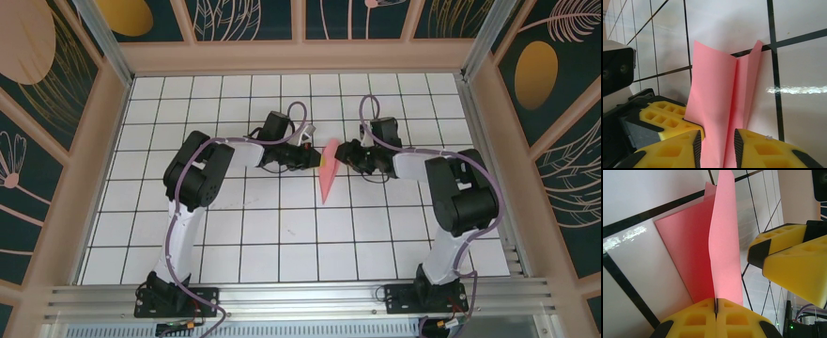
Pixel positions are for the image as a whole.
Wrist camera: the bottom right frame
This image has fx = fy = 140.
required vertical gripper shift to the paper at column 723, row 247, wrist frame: up: 3.4 centimeters
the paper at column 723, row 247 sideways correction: right: 0.5 centimeters
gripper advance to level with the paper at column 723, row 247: 2.1 centimeters
